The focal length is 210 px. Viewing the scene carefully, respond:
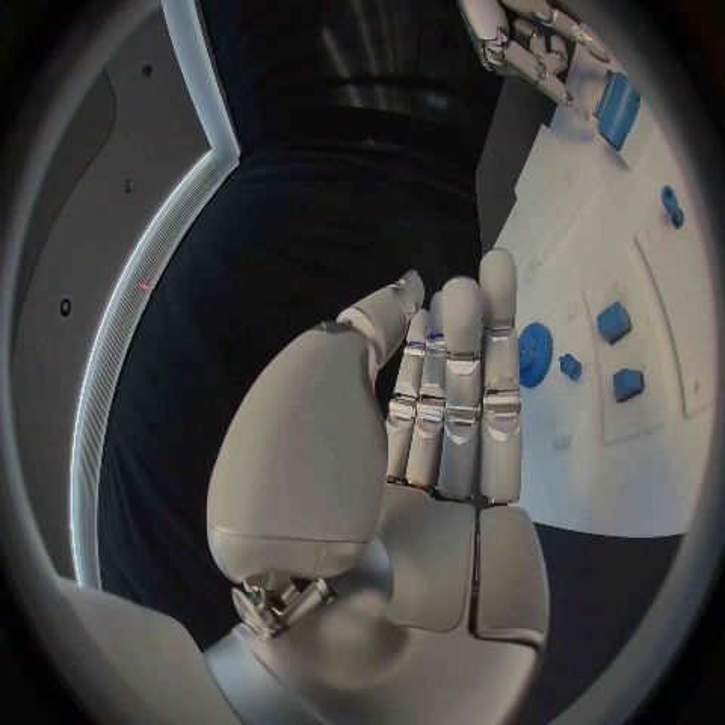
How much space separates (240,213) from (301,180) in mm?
449

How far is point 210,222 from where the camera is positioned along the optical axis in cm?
119.1

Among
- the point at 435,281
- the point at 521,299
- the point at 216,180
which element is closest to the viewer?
the point at 521,299

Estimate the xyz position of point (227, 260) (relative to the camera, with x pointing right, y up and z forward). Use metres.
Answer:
(-0.779, 0.469, 0.961)

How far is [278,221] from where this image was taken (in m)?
0.974

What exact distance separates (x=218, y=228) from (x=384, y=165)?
3.822 ft

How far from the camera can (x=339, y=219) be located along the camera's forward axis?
892mm

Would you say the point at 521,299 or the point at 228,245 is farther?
the point at 228,245

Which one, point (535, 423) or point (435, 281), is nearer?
point (535, 423)

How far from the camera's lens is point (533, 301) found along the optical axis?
0.202 m

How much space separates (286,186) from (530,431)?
1.504 meters

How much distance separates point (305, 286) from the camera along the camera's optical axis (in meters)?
0.794

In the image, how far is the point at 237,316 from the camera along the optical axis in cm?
81.5

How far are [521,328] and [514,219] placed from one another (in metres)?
0.171

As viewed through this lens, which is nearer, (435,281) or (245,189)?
(435,281)

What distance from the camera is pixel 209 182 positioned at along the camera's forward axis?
1.422m

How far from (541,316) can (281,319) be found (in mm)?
793

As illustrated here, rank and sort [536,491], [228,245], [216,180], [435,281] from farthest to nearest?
[216,180] > [228,245] > [435,281] > [536,491]

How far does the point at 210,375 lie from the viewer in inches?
29.71

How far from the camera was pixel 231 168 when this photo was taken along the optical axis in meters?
1.489

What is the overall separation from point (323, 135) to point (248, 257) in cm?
92.5

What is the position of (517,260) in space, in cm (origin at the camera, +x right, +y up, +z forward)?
(23.0, 12.6, 24.9)

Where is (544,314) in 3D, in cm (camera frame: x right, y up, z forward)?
(20.3, 4.5, 18.0)
